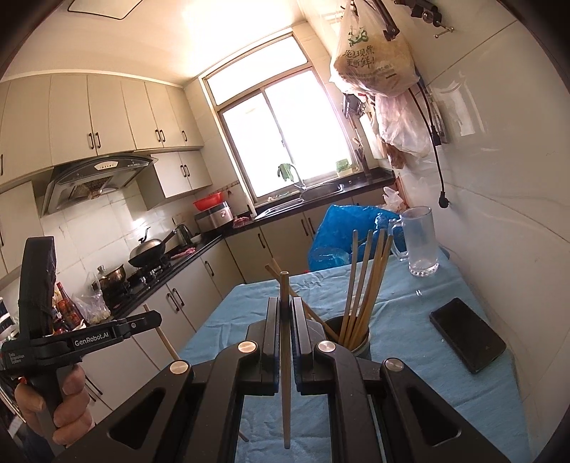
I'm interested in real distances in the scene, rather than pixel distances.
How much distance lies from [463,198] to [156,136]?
207.6 cm

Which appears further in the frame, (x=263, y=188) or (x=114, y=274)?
(x=263, y=188)

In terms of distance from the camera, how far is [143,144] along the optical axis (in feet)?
4.435

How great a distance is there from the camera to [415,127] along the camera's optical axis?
51.6 centimetres

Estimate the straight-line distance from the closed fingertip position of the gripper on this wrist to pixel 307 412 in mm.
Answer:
250

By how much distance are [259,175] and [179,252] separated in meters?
1.165

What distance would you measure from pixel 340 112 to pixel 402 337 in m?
1.994

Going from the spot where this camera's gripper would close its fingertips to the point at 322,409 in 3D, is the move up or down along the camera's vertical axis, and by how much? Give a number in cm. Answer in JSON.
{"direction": "down", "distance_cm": 20.5}

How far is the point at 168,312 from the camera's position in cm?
113.6

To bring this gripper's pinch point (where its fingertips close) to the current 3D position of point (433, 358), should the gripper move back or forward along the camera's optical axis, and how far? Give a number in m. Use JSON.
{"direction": "forward", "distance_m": 0.115}

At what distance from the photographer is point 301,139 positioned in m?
1.974

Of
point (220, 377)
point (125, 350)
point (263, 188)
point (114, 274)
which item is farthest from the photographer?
point (263, 188)

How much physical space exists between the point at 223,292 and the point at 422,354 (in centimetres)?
158.3

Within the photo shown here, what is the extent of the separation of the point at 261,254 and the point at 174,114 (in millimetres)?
1689

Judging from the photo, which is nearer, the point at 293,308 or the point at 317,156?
the point at 293,308

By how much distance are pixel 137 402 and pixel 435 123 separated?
2.376 ft

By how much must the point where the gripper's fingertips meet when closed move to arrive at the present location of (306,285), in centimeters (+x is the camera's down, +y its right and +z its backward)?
(7.8, 7.6, -50.1)

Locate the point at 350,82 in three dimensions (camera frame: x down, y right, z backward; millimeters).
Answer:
(-478, 205, -478)

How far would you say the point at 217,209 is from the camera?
1.777 meters

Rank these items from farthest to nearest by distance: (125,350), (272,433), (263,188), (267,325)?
(263,188), (125,350), (272,433), (267,325)

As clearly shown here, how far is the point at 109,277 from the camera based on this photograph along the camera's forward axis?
95.9cm

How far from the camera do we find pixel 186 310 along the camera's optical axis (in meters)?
1.273

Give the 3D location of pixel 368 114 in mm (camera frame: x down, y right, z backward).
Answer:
(-923, 616, -1241)

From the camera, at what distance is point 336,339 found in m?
0.291

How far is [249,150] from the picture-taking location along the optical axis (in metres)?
2.173

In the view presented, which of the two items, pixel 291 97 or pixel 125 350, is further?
pixel 291 97

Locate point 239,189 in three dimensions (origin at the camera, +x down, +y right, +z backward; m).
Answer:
(-0.601, -0.435, -2.237)
